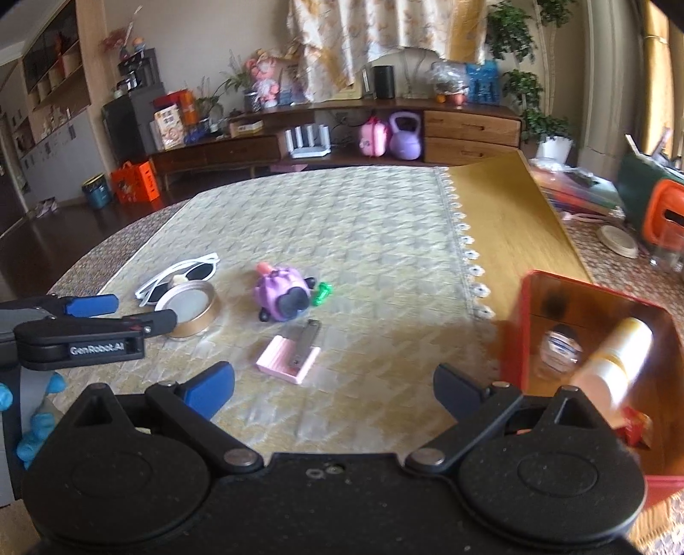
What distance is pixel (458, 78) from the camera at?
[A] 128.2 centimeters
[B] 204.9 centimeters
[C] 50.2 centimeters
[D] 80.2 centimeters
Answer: A
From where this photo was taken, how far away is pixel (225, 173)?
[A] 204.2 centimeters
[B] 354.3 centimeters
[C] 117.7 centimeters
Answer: A
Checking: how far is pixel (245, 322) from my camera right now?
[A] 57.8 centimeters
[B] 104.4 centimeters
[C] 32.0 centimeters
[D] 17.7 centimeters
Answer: C
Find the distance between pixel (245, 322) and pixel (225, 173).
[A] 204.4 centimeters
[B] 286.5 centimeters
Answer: A
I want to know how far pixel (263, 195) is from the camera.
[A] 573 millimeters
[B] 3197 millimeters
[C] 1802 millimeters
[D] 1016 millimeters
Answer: A
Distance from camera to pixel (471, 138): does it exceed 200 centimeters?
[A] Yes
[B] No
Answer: B
